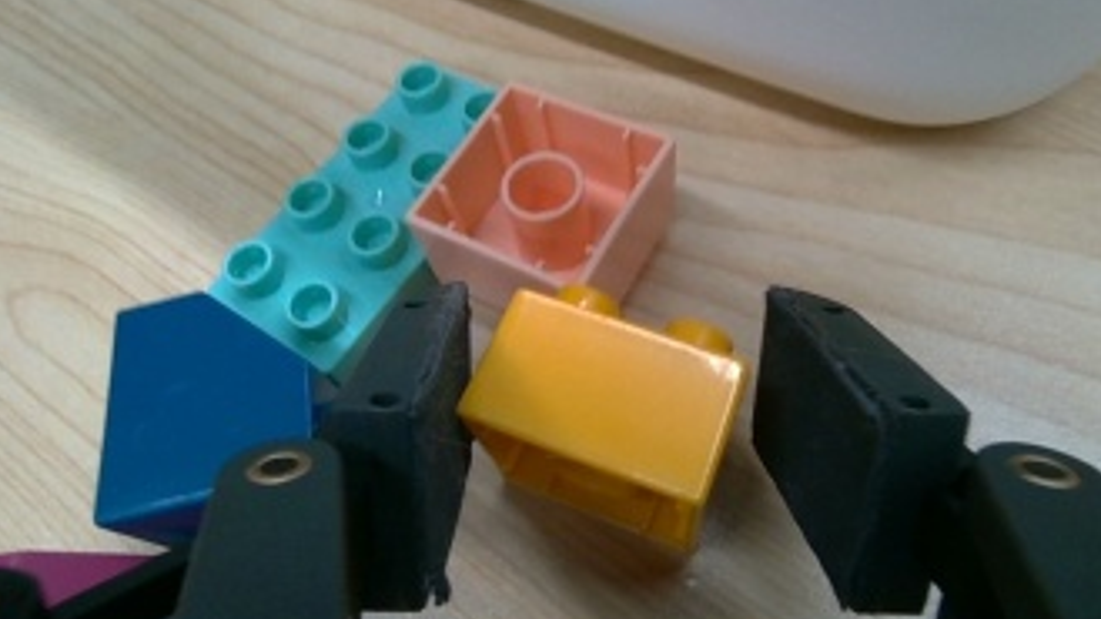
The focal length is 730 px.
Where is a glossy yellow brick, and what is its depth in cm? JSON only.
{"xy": [607, 416], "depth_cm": 7.9}
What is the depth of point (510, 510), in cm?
11.4
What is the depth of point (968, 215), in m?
0.127
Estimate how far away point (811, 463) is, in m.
0.081
